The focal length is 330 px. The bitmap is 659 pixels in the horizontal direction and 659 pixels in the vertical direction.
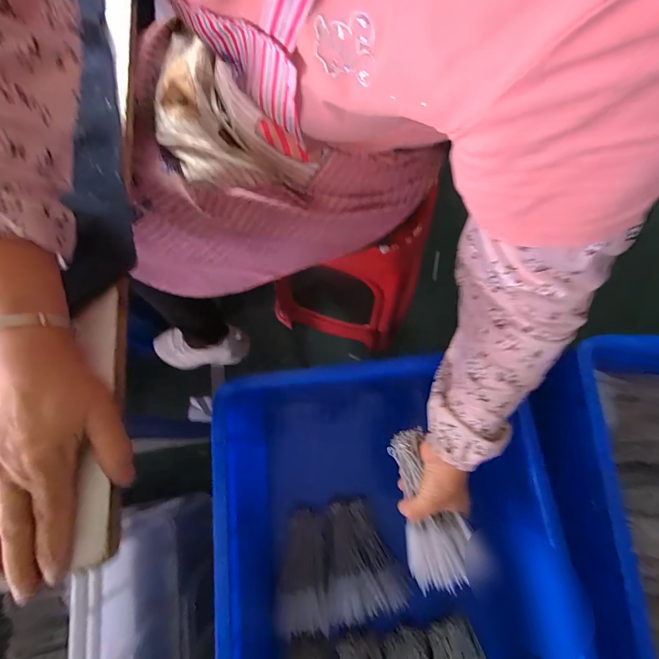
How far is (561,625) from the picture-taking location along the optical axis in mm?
381

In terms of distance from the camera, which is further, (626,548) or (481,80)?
(626,548)

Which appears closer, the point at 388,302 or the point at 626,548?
the point at 626,548

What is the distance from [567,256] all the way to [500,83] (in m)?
0.132

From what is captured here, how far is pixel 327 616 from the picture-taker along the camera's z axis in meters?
0.507

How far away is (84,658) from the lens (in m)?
0.377

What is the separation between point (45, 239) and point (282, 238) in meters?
0.251

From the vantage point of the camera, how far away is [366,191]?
384 mm

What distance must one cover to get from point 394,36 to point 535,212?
12.0 centimetres

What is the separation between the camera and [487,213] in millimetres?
204

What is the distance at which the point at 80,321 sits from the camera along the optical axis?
259 mm

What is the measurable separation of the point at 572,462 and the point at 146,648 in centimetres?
67.5

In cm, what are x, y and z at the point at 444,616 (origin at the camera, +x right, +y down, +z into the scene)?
(18.6, 46.1, 53.8)

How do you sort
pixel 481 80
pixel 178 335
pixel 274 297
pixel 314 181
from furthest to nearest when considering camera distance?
pixel 274 297 → pixel 178 335 → pixel 314 181 → pixel 481 80

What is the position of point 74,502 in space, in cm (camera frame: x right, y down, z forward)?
(-17.5, 11.9, 22.9)

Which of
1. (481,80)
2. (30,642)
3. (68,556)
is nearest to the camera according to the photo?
(481,80)

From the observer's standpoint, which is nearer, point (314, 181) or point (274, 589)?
point (314, 181)

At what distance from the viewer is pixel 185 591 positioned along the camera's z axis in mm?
612

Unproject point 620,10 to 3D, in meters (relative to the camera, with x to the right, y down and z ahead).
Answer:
(0.092, -0.101, 0.106)

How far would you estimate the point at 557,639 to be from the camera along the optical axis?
1.278 ft

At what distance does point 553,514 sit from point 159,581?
598 millimetres

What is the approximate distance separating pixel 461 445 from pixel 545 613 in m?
0.263

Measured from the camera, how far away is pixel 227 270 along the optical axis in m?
0.513
